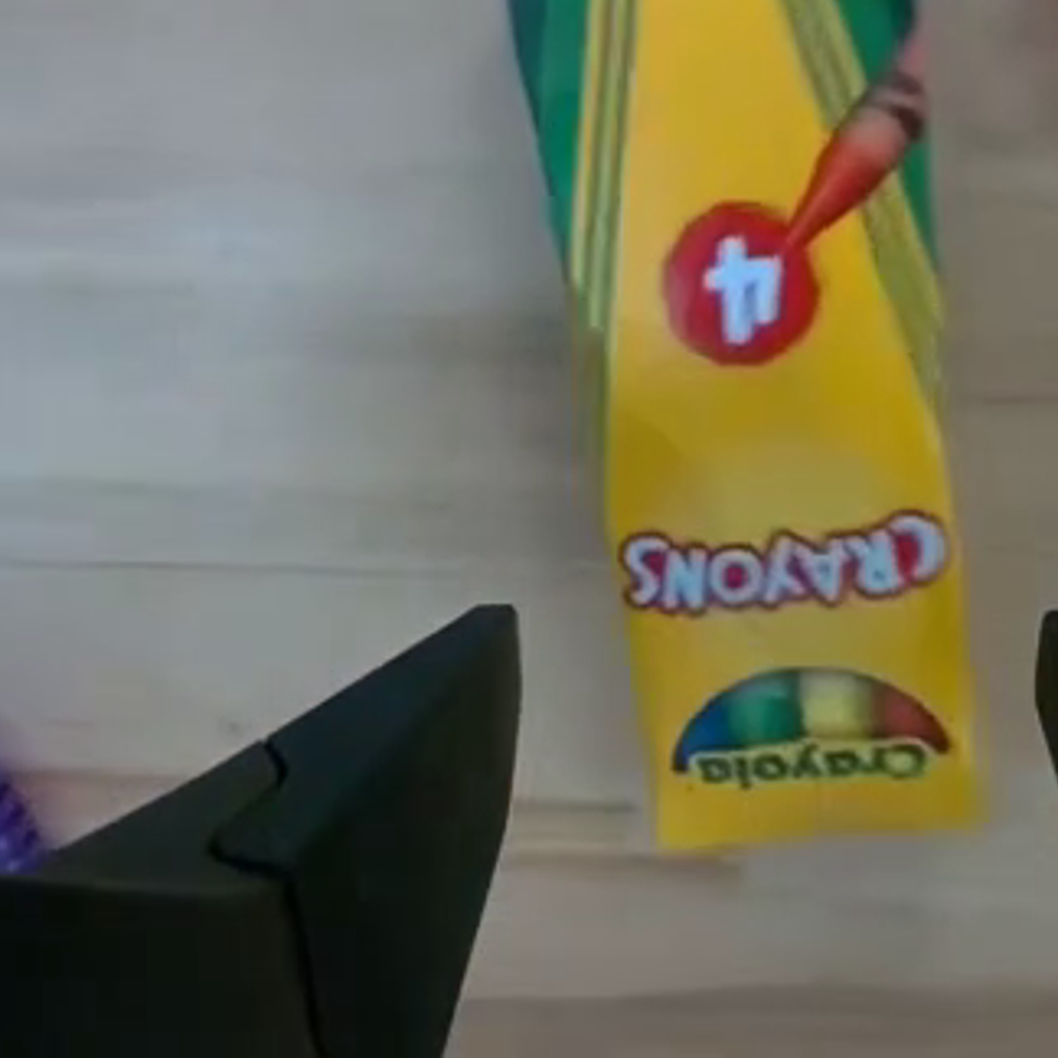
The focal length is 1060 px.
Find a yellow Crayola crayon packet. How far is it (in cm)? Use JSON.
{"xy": [710, 17], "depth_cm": 9.7}
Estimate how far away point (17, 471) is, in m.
0.13
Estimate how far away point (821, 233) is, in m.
0.10
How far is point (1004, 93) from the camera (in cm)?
11.0
